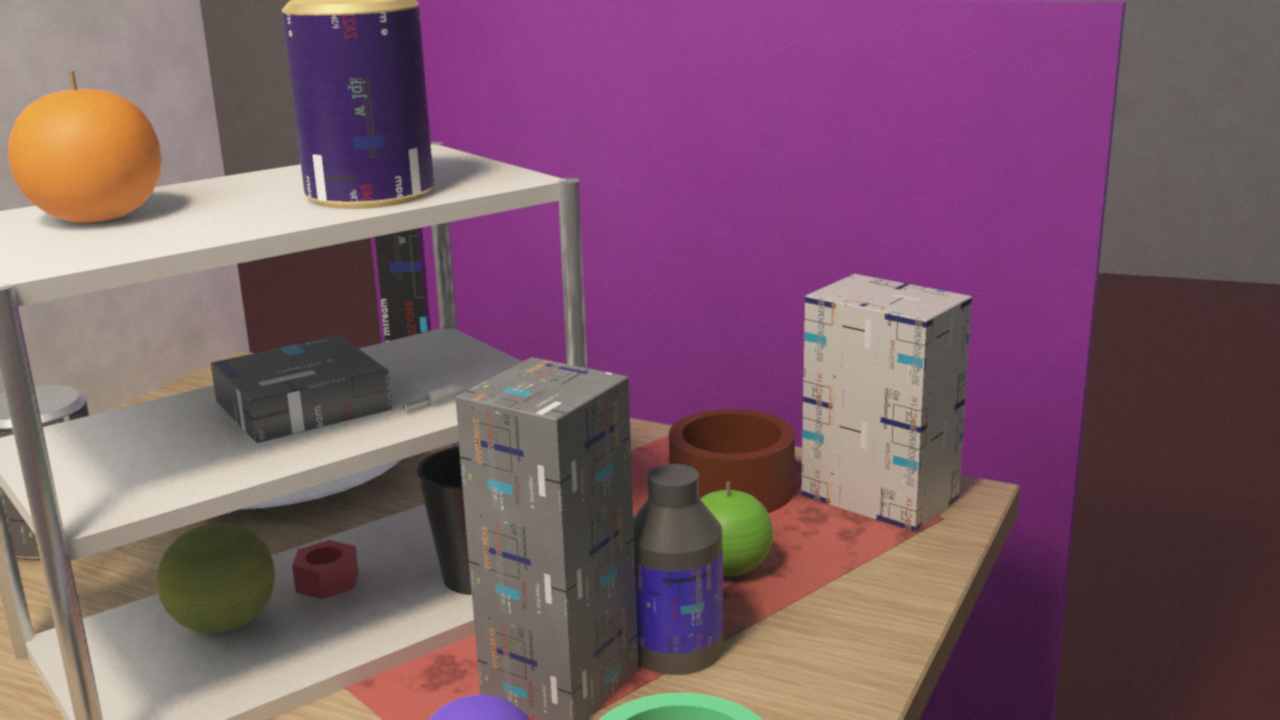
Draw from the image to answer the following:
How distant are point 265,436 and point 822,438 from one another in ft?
1.347

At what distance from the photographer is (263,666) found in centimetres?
76.7

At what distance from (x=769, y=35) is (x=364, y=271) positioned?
10.827ft

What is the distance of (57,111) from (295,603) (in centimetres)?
34.4

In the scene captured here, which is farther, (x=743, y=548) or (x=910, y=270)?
(x=910, y=270)

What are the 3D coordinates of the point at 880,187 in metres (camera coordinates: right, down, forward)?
(0.230, -0.165, 1.226)

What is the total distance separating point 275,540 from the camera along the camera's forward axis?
0.940 m

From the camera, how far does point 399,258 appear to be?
1.105 m

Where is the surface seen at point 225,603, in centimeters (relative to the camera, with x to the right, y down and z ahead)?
(-25.1, 14.7, 77.4)

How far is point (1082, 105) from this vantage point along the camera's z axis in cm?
112.0

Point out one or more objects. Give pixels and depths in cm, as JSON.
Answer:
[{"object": "can", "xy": [359, 101], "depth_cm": 68.8}, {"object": "box", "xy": [300, 387], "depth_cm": 75.3}]

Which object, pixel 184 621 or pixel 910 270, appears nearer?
pixel 184 621

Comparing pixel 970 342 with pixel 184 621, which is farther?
pixel 970 342

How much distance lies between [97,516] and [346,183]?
21.8 cm

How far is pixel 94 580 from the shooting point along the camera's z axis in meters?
0.893

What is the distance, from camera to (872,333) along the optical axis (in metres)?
0.898

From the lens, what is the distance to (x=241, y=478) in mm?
701

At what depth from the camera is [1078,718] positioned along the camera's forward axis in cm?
194.8
